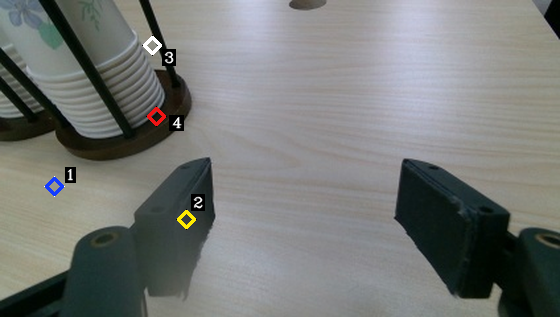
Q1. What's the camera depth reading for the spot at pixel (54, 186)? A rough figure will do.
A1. 20 centimetres

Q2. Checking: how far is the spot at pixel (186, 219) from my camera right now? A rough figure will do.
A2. 7 centimetres

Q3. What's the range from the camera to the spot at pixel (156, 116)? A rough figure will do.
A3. 22 centimetres

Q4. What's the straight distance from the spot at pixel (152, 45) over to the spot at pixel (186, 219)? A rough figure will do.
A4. 33 centimetres

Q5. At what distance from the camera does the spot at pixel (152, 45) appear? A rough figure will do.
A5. 34 centimetres

